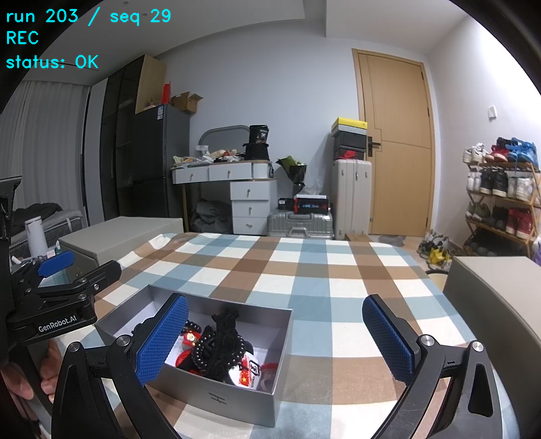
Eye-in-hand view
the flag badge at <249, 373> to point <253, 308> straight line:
2.6 in
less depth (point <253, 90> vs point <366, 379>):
Point <366, 379>
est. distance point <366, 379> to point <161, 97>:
114.1 in
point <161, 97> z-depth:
72.7 in
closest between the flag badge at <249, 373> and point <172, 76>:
The flag badge at <249, 373>
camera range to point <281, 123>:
74.5 in
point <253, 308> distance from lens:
7.6 in
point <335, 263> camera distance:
17.0 in
